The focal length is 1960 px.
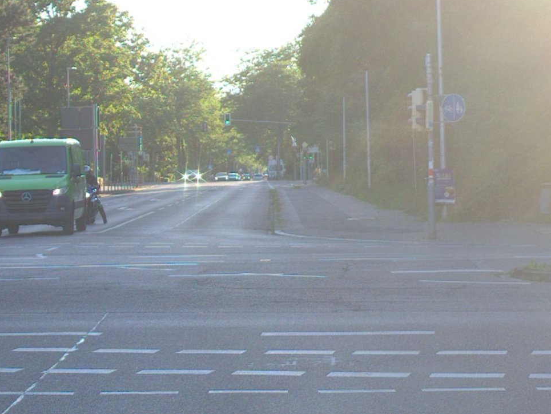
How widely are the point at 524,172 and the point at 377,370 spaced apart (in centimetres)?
3352

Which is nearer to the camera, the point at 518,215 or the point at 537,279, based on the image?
the point at 537,279

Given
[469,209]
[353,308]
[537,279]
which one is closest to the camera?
[353,308]

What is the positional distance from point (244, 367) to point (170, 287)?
8.91 m

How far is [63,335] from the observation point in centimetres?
1761

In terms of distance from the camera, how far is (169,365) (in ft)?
49.3

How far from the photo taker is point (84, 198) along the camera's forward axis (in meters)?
46.3

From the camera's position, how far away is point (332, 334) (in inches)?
689

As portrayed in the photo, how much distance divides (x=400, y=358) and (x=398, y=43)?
41872mm

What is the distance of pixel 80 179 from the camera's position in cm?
4634

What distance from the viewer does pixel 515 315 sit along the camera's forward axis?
1949 centimetres

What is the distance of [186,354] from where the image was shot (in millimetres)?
15931

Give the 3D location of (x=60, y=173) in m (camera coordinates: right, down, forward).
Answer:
(-5.11, -0.78, 46.58)

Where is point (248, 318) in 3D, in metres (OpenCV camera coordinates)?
(-0.27, 1.10, 19.45)

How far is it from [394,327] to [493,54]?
32127 millimetres

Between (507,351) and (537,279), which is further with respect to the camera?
(537,279)

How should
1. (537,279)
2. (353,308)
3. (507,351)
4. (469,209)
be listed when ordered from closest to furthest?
(507,351)
(353,308)
(537,279)
(469,209)

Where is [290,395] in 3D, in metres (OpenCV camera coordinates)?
(0.10, 1.25, 13.02)

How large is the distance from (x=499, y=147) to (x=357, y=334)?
100ft

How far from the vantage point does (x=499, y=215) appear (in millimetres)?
48189

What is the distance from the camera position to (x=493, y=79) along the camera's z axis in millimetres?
48670

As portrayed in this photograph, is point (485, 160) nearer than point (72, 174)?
No

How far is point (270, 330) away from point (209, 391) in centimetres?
473
